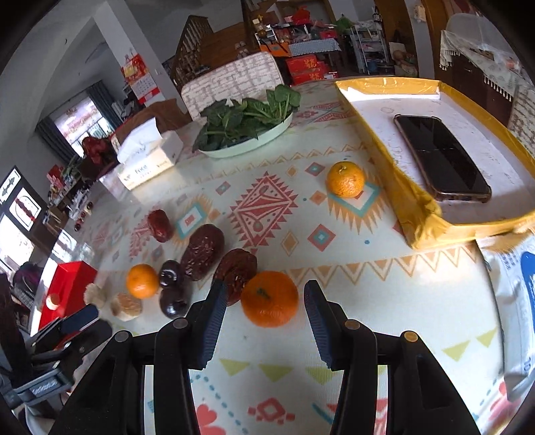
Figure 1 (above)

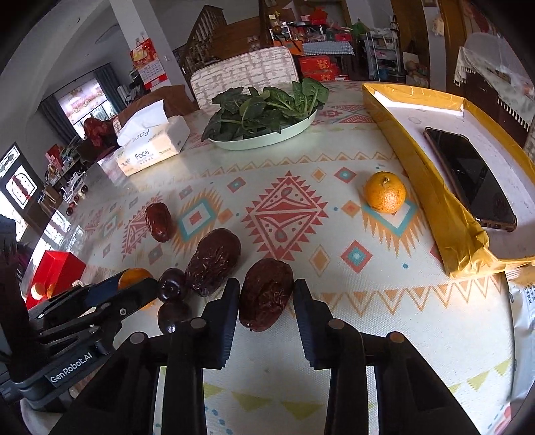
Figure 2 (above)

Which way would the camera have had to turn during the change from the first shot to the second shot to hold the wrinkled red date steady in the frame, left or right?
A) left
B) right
B
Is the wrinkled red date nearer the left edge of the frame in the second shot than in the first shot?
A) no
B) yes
A
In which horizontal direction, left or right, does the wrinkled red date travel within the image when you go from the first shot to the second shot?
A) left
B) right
B
